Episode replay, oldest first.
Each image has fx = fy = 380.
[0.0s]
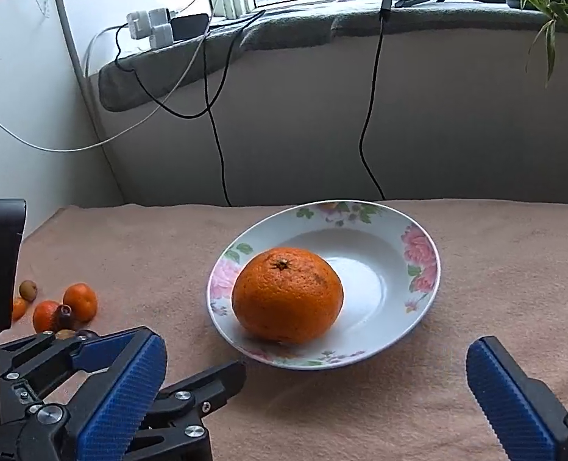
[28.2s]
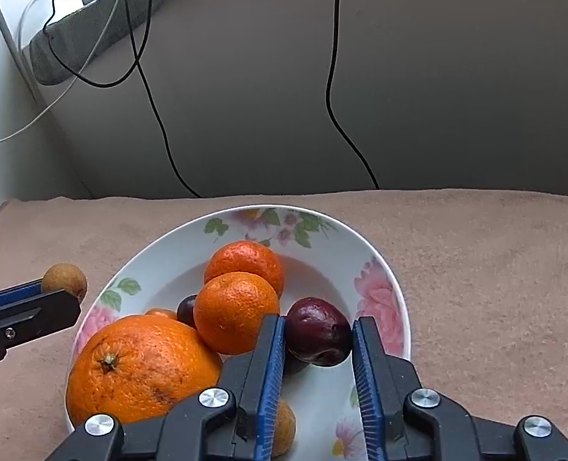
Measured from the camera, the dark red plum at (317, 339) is eleven centimetres away.
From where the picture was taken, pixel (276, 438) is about thirteen centimetres away.
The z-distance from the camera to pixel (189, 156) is forty-six centimetres.
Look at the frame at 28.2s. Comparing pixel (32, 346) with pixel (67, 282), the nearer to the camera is pixel (67, 282).
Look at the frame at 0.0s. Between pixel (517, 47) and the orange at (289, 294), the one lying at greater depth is pixel (517, 47).
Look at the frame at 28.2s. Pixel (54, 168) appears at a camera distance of fifty-five centimetres.
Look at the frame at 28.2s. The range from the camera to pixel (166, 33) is thirty-five centimetres.
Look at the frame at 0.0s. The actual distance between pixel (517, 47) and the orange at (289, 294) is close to forty-one centimetres.
